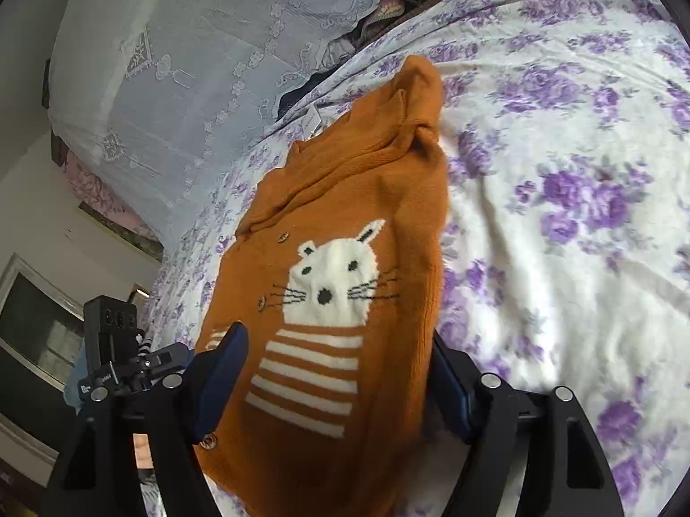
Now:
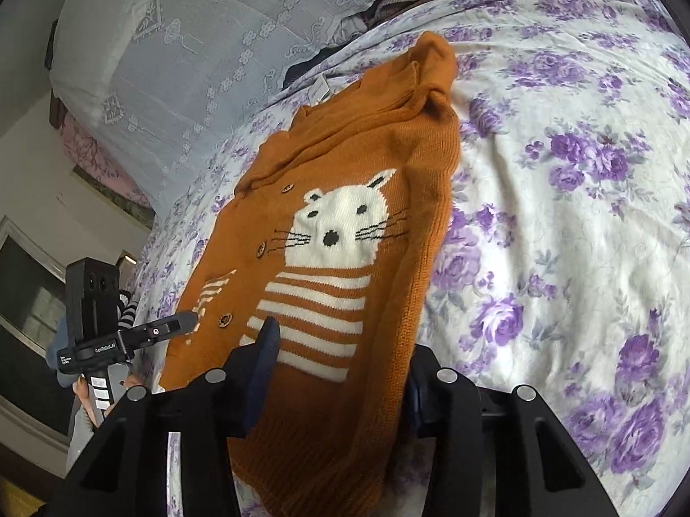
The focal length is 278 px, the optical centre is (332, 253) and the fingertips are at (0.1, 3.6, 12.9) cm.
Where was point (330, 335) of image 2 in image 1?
[327, 394]
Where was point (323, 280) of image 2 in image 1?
[319, 339]
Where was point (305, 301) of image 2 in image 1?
[303, 361]
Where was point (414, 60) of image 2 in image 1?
[400, 88]
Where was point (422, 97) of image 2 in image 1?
[409, 135]
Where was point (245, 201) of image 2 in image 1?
[246, 245]
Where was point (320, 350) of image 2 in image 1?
[318, 408]
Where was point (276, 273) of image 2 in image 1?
[276, 330]
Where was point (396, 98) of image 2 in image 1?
[384, 134]
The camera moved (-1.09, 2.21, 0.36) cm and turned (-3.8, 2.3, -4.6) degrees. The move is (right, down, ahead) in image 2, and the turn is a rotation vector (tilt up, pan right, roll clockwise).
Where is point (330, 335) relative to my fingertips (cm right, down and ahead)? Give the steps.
In image 1: (327, 394)
Lens distortion: too large to triangulate
Depth by eye: about 12.5 cm
Right of the camera = (x - centre x) * depth / focal length = (330 - 332) * 12.5 / 278 = -0.1 cm
Down from the camera = (y - centre y) * depth / focal length = (335 - 253) * 12.5 / 278 = 3.7 cm
From the fingertips = (right, down, depth) - fingertips = (-0.1, 3.7, 12.5) - (0.1, 3.6, 12.9) = (-0.2, 0.1, -0.4) cm
Is that point where the fingertips would close? yes
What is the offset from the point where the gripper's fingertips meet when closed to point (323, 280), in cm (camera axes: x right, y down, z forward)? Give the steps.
In image 1: (319, 339)
Lens distortion: small
Without the rotation = (319, 339) rotated by (3.8, -2.3, 4.6) degrees = (302, 318)
Shift in y = 318 - 280 = 38 px
Pixels from centre = 318 - 253 = 65 px
Depth = (focal length * move down - pixels from centre * move ahead) / shift = (278 * 2.21 - 65 * 0.36) / 38 = (614.38 - 23.4) / 38 = 590.98 / 38 = 15.6 cm
Right of the camera = (x - centre x) * depth / focal length = (323 - 332) * 15.6 / 278 = -0.5 cm
Down from the camera = (y - centre y) * depth / focal length = (280 - 253) * 15.6 / 278 = 1.5 cm
From the fingertips = (right, down, depth) - fingertips = (-0.5, 1.5, 15.6) - (0.1, 3.6, 12.9) = (-0.6, -2.1, 2.7) cm
Is that point where the fingertips would close? no
